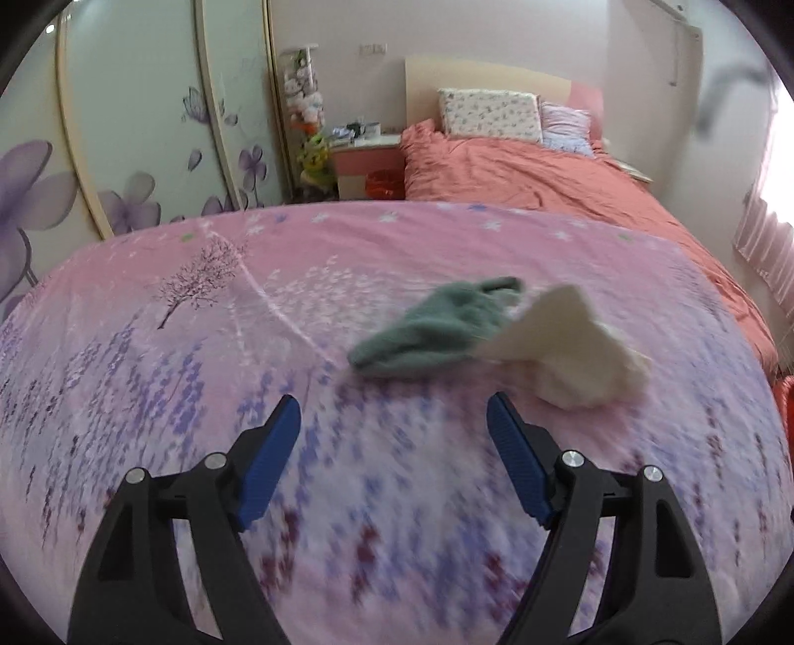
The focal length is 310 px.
For the green cloth, the width is 43 mm.
Between the green cloth and the pink worktop, the one more in the foreground is the green cloth.
As the crow flies, the pink worktop seen at (199, 348) to the green cloth seen at (437, 333) is 169 mm.
